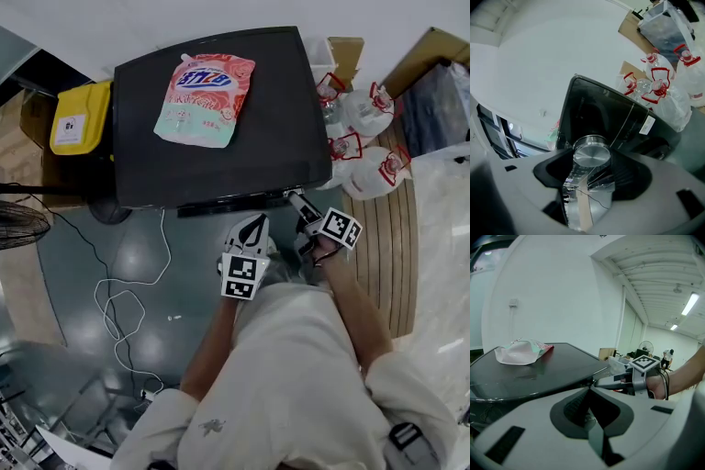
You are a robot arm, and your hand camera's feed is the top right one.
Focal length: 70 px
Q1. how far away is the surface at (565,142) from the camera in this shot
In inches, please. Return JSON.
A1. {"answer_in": 4.3}

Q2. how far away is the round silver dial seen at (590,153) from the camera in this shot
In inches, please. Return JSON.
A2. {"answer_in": 3.6}

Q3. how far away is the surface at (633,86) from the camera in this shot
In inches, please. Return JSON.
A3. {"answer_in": 16.6}

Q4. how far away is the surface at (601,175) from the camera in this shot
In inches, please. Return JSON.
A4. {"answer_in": 6.3}

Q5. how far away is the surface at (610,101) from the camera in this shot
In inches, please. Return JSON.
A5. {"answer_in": 3.4}

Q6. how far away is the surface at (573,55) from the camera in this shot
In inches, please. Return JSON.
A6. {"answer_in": 23.1}

